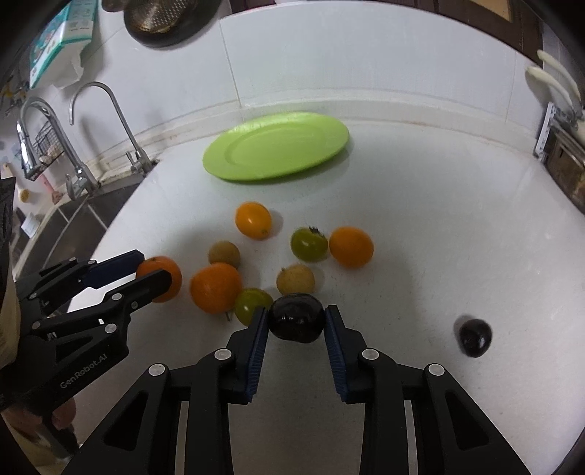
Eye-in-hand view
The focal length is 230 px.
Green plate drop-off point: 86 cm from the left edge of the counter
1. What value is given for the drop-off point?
The drop-off point is given as 86 cm.
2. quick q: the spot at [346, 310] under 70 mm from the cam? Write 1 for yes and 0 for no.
0
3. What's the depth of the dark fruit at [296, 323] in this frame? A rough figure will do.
around 104 mm
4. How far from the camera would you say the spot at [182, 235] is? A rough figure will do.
around 227 mm
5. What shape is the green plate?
Round
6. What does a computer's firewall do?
It filters network traffic to block unwanted connections.
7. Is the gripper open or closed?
Closed
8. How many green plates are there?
Just one
